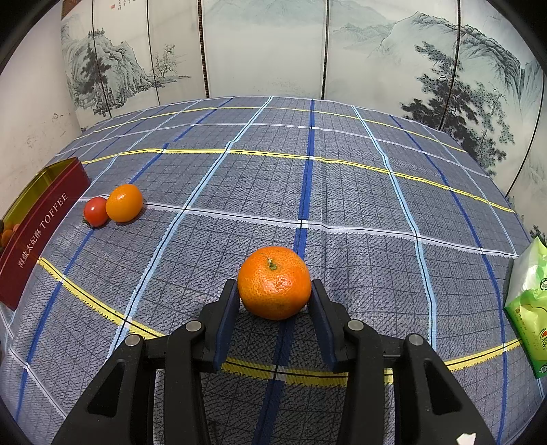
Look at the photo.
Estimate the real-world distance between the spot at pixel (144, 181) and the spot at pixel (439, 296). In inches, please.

12.2in

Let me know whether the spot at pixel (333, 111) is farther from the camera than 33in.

no

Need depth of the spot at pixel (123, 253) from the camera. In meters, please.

0.144m

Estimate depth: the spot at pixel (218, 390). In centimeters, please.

8.5cm

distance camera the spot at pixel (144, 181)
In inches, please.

8.3in

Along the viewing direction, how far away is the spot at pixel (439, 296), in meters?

0.114m

